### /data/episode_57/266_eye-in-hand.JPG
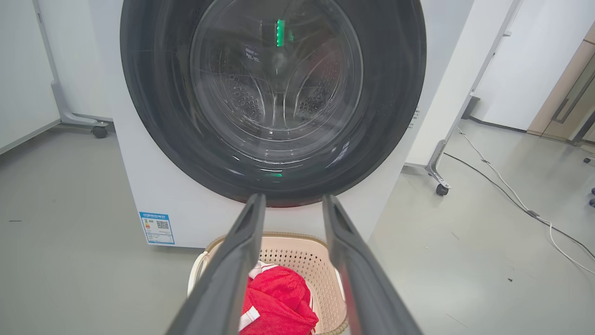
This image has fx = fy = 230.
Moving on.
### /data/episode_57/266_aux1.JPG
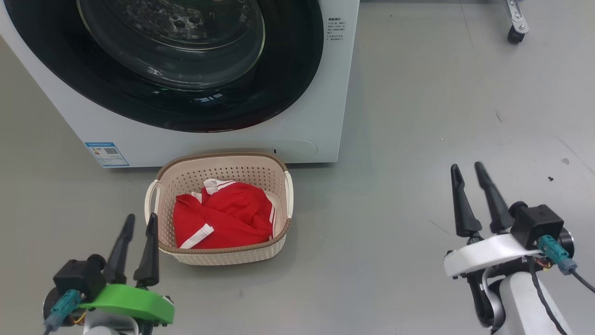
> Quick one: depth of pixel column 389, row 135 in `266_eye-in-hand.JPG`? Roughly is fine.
about 0.37 m
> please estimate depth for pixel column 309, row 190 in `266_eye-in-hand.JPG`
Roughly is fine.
about 0.45 m
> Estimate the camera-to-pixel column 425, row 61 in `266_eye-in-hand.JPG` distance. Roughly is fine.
about 0.32 m
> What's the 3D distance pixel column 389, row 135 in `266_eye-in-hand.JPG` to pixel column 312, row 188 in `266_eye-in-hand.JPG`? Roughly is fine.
about 0.17 m
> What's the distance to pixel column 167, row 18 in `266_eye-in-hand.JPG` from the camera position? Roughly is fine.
about 0.30 m
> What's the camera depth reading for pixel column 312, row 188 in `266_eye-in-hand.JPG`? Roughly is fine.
about 0.44 m
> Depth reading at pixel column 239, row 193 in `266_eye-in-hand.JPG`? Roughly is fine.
about 0.45 m
